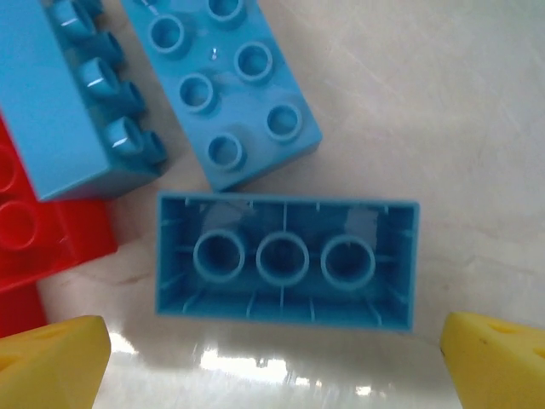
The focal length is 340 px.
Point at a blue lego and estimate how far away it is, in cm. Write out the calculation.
Location: (305, 267)
Edges: (157, 254), (414, 266)
Apparent size = √((414 - 157)² + (266 - 254)²) = 257 px
Physical size ≈ 6.2 cm
Distance from the camera = focal length · physical size / apparent size = 340 · 6.2 / 257 = 8.2 cm
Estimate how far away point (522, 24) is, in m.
0.097
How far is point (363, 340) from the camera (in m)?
0.104
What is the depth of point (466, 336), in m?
0.083
